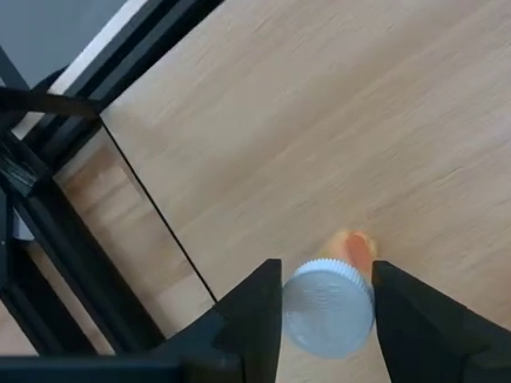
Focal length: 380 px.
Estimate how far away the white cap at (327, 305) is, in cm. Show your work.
Actual size ≈ 2.7 cm
Edges: (327, 259), (327, 356)
Size in pixels = 356 - 259 = 97 px
Depth = focal length · actual size / size in pixels = 380 · 2.7 / 97 = 10.6 cm
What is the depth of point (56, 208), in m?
0.234
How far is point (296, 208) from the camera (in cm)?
16.2
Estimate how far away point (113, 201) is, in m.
0.237
